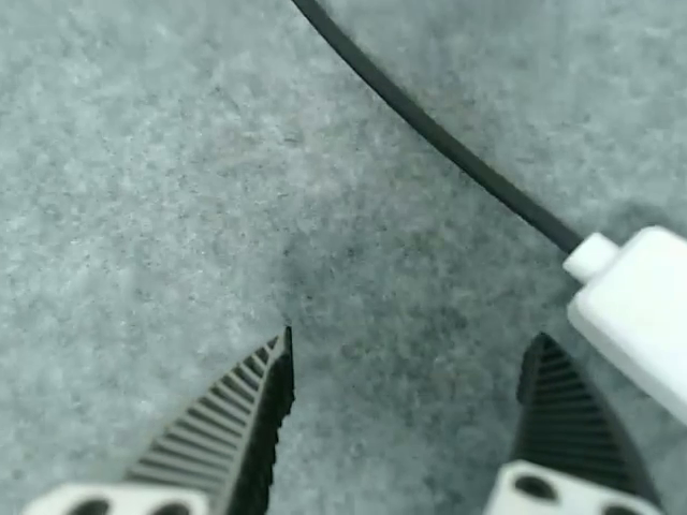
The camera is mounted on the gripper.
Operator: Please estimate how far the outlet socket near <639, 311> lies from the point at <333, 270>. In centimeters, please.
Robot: around 7.8 centimetres
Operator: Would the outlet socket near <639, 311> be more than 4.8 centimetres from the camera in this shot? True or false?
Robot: true
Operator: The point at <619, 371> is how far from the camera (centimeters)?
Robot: around 12.7 centimetres
